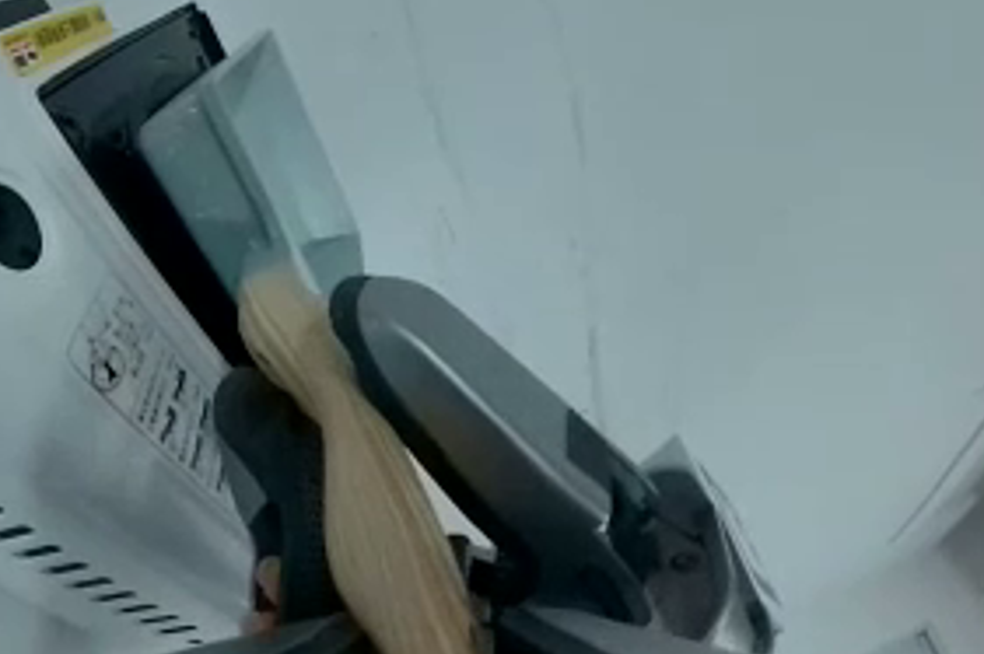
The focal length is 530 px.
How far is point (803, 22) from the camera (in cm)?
36.2
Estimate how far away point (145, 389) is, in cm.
14.9
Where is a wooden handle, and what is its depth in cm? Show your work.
Position in the image: (400, 589)
Endpoints: (344, 600), (454, 565)
Size in pixels = sqrt((454 - 344)^2 + (600 - 565)^2) = 115 px
Physical size ≈ 2.2 cm
Depth = focal length * physical size / size in pixels = 530 * 2.2 / 115 = 10.1 cm
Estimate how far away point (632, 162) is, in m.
0.441
